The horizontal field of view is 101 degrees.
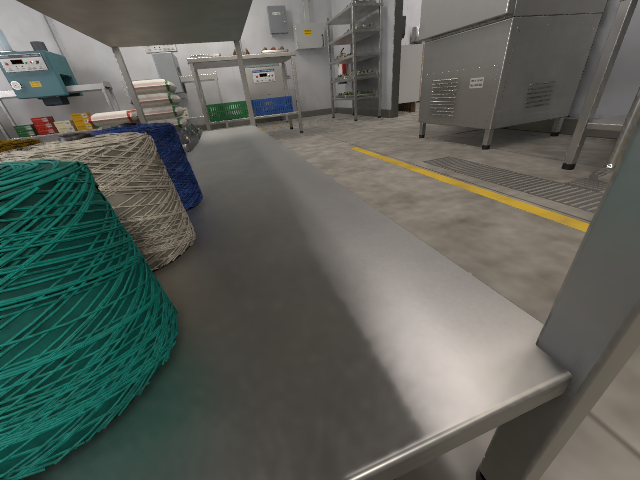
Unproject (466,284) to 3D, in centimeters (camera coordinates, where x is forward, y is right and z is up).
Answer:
(26.3, 14.7, -4.5)

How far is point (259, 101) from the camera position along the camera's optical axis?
303.1 centimetres

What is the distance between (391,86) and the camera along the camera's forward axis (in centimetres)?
356.0

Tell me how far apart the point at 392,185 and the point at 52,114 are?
560.8 cm

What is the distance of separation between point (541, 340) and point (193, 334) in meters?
0.282

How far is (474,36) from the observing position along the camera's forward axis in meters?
1.559

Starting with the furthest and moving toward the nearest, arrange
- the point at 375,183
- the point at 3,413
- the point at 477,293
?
the point at 375,183 > the point at 477,293 > the point at 3,413

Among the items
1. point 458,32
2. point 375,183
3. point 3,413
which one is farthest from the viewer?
point 458,32

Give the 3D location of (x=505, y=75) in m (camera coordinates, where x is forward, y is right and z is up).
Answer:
(1.473, 1.039, 0.921)

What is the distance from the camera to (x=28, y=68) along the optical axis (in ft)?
10.919

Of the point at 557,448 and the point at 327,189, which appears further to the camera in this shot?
the point at 327,189

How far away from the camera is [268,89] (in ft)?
14.143

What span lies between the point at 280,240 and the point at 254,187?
286mm

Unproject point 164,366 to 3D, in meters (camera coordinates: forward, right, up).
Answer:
(0.213, -0.126, -0.102)

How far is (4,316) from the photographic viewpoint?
12.9cm

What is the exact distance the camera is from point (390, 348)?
20.8 cm

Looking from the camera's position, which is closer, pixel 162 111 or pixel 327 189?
pixel 327 189

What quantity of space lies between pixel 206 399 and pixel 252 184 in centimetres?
52.6

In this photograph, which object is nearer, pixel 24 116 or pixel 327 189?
pixel 327 189

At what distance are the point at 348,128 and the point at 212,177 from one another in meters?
2.794

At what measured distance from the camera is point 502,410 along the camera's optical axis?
0.538ft

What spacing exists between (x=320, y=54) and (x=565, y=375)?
19.382 ft

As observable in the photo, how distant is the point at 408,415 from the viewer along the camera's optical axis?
165mm
